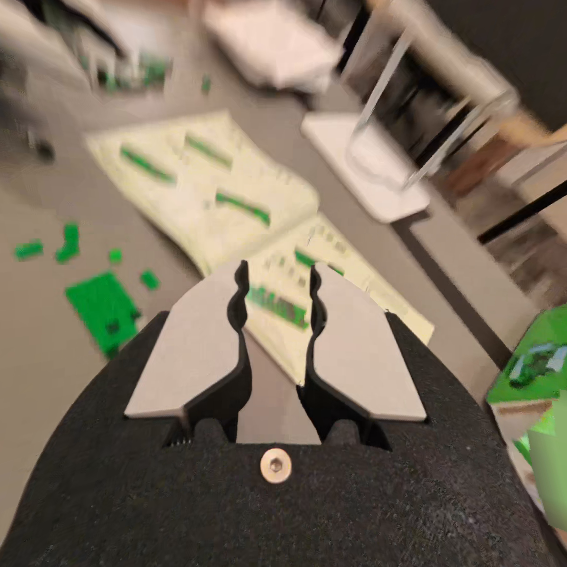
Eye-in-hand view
Prompt: How far away does the spot at pixel 372,390 sit from the point where this was shot? In meters, please. No need to be exact. Just the number.
Response: 0.07

Prompt: What distance is the spot at pixel 325,349 from the camera at? In meters, please. No need to be exact. Just the number.
Response: 0.08

Prompt: The spot at pixel 133,66 — depth? In meters, please. No need to be exact. Just the number.
Response: 0.33

Prompt: I'm trying to figure out if the spot at pixel 555,297 or the spot at pixel 195,142 is closer to the camera. Which?
Response: spot at pixel 195,142

Prompt: Estimate depth: the spot at pixel 291,194. In meters, please. No need to be exact. Just the number.
Response: 0.31

